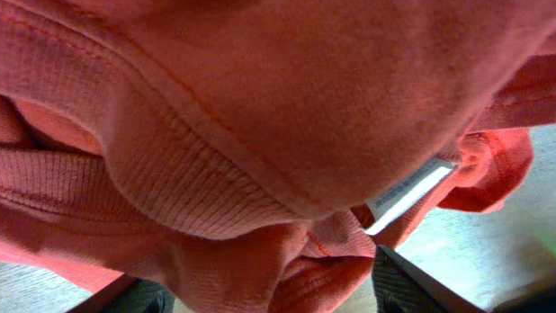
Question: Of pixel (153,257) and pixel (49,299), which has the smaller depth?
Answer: That's pixel (153,257).

